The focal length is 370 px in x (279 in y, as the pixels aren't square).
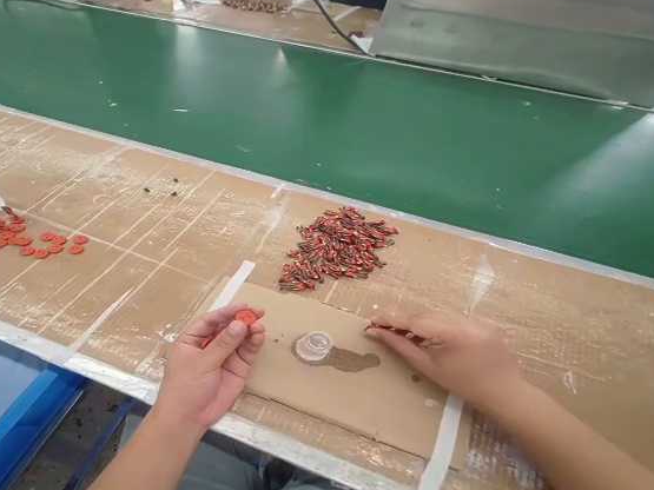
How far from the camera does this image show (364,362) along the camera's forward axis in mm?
381

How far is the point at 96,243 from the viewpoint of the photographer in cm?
42.5

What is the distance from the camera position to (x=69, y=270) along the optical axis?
39.0cm

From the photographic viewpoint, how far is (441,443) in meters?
0.340

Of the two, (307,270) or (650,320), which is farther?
(650,320)

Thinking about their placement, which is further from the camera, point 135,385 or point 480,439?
point 480,439

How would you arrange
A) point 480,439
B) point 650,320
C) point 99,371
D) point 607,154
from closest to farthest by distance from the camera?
point 99,371, point 480,439, point 650,320, point 607,154

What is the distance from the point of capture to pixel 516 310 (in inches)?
19.19

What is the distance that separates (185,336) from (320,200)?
33.1 cm

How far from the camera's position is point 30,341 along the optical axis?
1.052 feet

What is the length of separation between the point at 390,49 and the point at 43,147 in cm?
77.7

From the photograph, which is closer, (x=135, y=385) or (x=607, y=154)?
(x=135, y=385)

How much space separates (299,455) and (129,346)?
0.710ft

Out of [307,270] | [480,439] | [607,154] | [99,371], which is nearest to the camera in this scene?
[99,371]

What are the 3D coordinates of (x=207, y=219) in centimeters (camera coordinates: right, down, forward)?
(-16.2, -4.7, 49.0)

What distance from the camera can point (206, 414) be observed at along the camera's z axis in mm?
282

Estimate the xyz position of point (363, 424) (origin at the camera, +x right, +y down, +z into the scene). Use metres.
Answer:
(0.034, 0.220, 0.333)

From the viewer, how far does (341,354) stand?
0.381m

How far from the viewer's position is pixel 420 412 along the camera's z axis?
14.06 inches

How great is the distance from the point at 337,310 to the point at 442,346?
0.127 m

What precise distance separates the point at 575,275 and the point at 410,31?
73.9 centimetres

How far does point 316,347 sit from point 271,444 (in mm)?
124

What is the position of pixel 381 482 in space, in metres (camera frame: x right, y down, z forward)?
(0.048, 0.275, 0.308)
